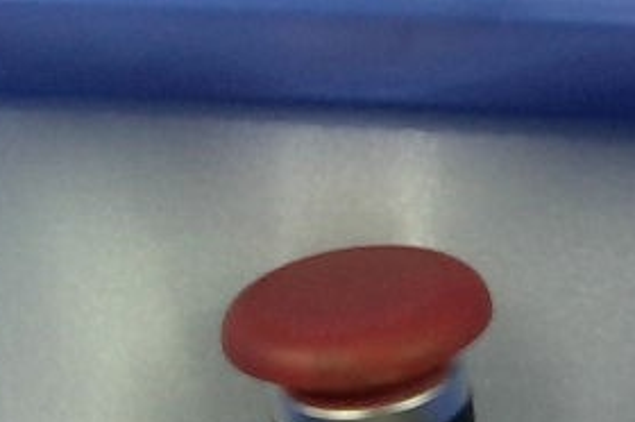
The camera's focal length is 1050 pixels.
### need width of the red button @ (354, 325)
~3.8 cm

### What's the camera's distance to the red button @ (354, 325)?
~14.5 cm

